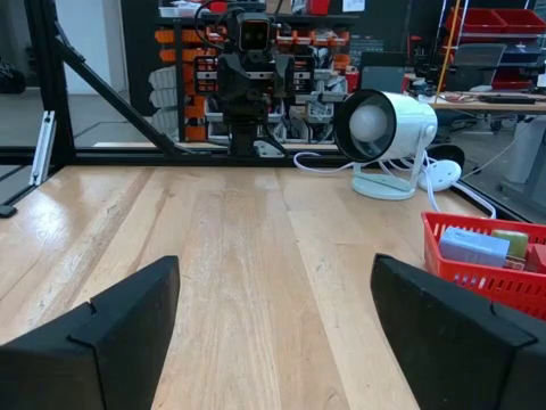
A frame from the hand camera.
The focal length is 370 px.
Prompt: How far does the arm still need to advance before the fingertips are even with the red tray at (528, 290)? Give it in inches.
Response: Approx. 6.6 in.

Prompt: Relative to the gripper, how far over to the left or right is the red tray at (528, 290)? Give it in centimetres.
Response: My estimate is 23.4 cm to the right.

